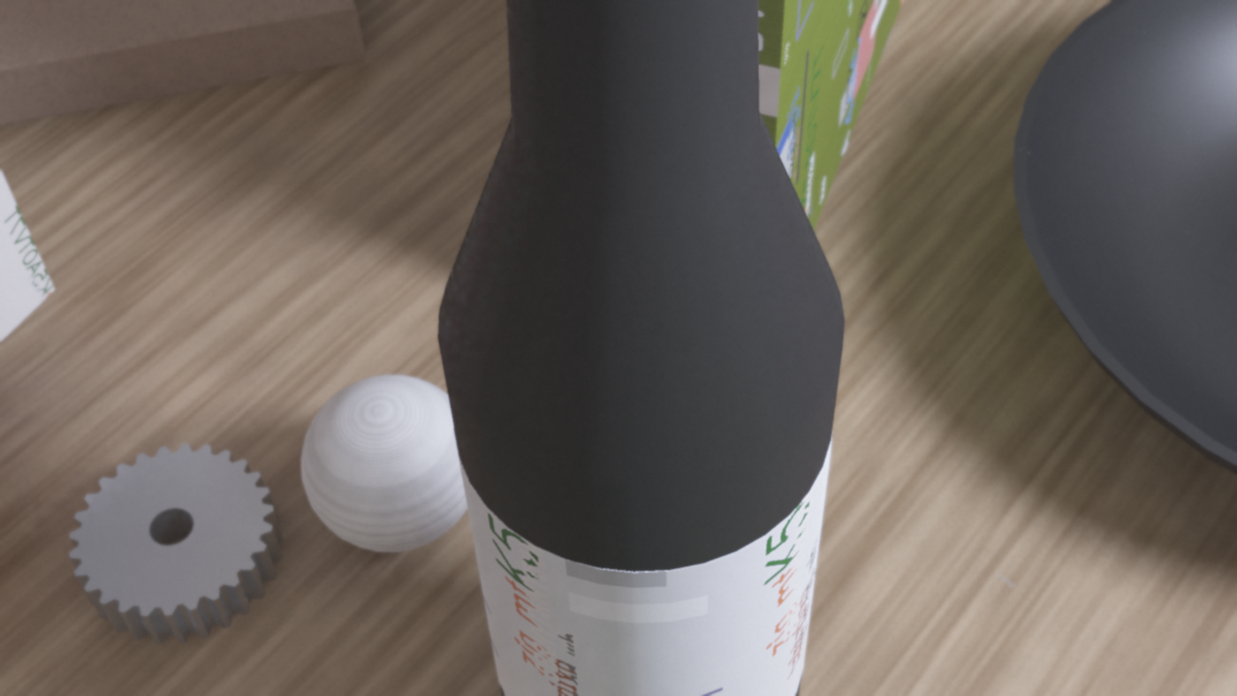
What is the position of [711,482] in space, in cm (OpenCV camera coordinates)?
(1.3, 1.9, 22.8)

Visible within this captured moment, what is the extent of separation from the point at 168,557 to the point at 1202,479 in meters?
0.238

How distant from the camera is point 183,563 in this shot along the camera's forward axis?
14.42 inches

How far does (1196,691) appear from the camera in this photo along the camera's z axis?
35.4 cm

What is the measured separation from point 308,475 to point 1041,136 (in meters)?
0.196

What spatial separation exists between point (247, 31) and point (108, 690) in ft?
0.643

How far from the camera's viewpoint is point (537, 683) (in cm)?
28.6

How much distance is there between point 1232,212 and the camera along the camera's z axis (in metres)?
0.434

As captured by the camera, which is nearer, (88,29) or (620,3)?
(620,3)

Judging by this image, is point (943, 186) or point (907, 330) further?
point (943, 186)

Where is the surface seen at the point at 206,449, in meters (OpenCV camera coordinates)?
(-0.096, 0.024, 0.385)

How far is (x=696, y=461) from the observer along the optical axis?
22.5 cm

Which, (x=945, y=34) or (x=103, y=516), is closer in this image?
(x=103, y=516)

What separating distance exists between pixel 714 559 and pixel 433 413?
0.129 meters

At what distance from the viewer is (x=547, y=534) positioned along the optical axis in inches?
9.54

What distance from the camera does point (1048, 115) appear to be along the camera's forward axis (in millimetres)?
415

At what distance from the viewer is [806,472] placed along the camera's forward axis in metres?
0.245
